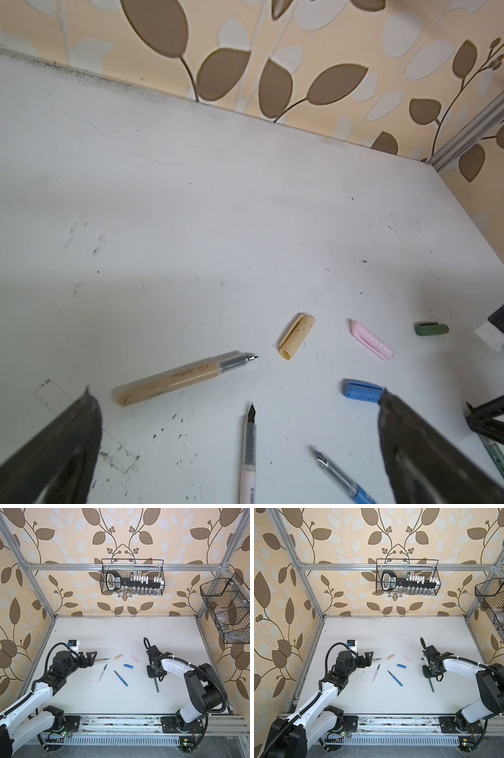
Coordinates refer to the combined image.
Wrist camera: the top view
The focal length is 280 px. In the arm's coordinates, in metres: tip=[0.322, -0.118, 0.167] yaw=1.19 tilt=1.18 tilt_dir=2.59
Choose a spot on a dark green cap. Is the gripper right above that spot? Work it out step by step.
Dark green cap: pixel (430, 328)
Going straight down, the gripper lands at: (155, 458)
Error right in the picture ≈ 0.343 m
Error up in the picture ≈ 0.145 m
Picture right, in the arm's axes = (cos(yaw), sin(yaw)) = (cos(1.19), sin(1.19)) = (0.372, 0.928)
Picture up, in the arm's axes = (-sin(yaw), cos(yaw)) = (-0.928, 0.372)
Move = error right × picture right + error up × picture up = 0.343 × (0.372, 0.928) + 0.145 × (-0.928, 0.372) = (-0.007, 0.372) m
Goal = tip + move = (0.322, -0.118) + (-0.007, 0.372) = (0.315, 0.254) m
Distance to move = √((-0.007)² + 0.372²) = 0.372 m
Lined up (within 0.02 m)? 0.372 ≥ 0.02, so no
